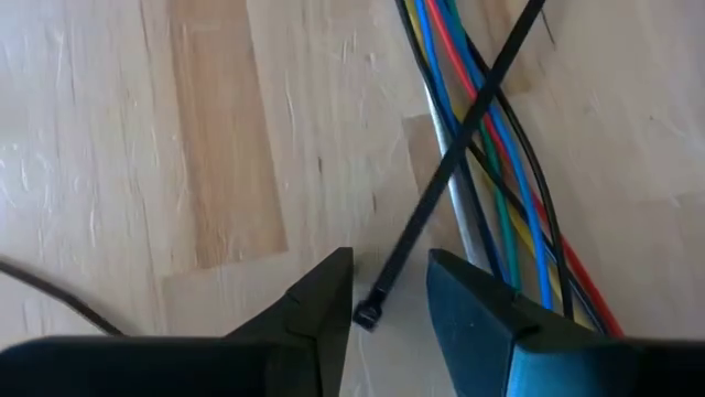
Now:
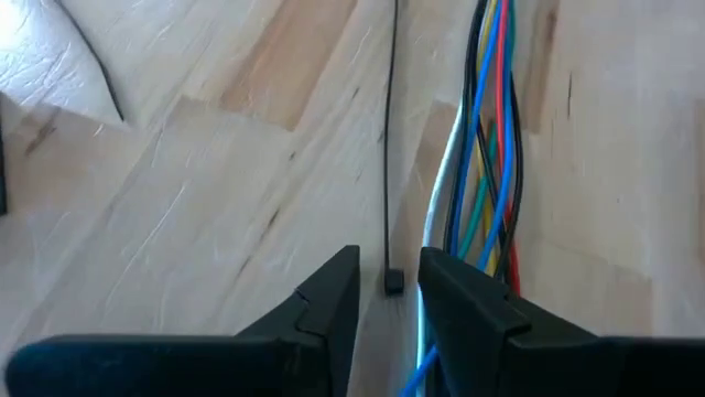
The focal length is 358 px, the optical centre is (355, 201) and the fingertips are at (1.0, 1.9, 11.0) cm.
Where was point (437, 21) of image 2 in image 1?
[354, 17]
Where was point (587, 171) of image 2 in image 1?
[607, 104]
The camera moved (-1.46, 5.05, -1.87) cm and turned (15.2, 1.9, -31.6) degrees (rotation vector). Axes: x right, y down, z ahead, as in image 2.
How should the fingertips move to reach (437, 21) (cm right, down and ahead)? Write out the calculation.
In image 1: (354, 17)
Lens distortion: small
Corrected for the turn = (354, 17) rotated by (-15.2, -1.9, 31.6) degrees = (407, 142)
Parallax in y = 142 - 21 = 121 px
Pixels from centre = 142 - 201 = -59 px
Depth = (focal length * move down - pixels from centre * move ahead) / parallax = (358 * 5.05 - (-59) * (-1.87)) / 121 = (1807.9 - 110.33) / 121 = 1697.57 / 121 = 14.0 cm
Right of the camera = (x - centre x) * depth / focal length = (437 - 355) * 14.0 / 358 = 3.2 cm
Down from the camera = (y - centre y) * depth / focal length = (21 - 201) * 14.0 / 358 = -7.0 cm
From the fingertips = (right, down, depth) - fingertips = (3.2, -7.0, 14.0) - (1.0, 1.9, 11.0) = (2.2, -8.9, 3.0) cm
Would the fingertips close on that exact spot? no
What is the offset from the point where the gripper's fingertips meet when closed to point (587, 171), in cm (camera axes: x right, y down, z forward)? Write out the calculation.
In image 1: (607, 104)
Lens distortion: small
Corrected for the turn = (607, 104) rotated by (-15.2, -1.9, 31.6) degrees = (581, 338)
Parallax in y = 338 - 171 = 167 px
Pixels from centre = 338 - 201 = 137 px
Depth = (focal length * move down - pixels from centre * move ahead) / parallax = (358 * 5.05 - 137 * (-1.87)) / 167 = (1807.9 - (-256.19)) / 167 = 2064.09 / 167 = 12.4 cm
Right of the camera = (x - centre x) * depth / focal length = (587 - 355) * 12.4 / 358 = 8.0 cm
Down from the camera = (y - centre y) * depth / focal length = (171 - 201) * 12.4 / 358 = -1.0 cm
From the fingertips = (right, down, depth) - fingertips = (8.0, -1.0, 12.4) - (1.0, 1.9, 11.0) = (7.0, -2.9, 1.4) cm
Would the fingertips close on that exact spot? no
